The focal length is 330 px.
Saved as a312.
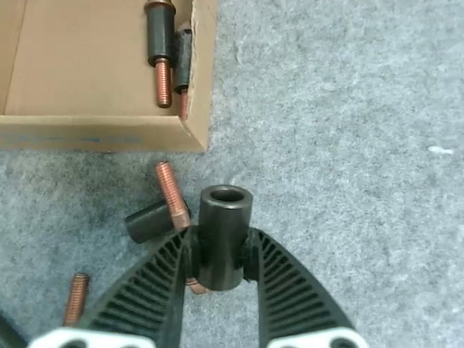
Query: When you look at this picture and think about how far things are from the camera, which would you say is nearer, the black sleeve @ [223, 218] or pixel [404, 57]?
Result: The black sleeve @ [223, 218].
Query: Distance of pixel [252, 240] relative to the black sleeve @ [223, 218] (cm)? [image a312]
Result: 1.3 cm.
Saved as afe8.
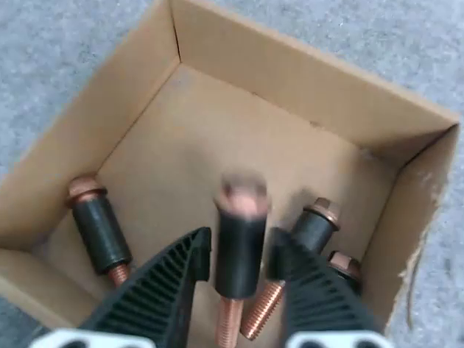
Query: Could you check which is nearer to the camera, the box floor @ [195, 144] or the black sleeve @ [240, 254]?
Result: The black sleeve.
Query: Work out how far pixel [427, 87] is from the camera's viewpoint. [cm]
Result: 21.2 cm.
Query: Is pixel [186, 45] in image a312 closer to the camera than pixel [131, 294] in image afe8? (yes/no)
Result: No.
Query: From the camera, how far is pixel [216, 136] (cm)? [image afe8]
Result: 19.9 cm.
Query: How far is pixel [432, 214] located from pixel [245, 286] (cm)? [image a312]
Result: 11.0 cm.
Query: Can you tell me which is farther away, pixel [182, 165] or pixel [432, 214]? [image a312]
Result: Pixel [182, 165].
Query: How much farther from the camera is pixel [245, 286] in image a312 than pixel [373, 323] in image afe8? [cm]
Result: 10.8 cm.
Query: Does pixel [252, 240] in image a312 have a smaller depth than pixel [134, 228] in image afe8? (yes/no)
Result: Yes.
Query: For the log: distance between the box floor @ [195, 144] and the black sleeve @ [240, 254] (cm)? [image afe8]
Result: 9.6 cm.
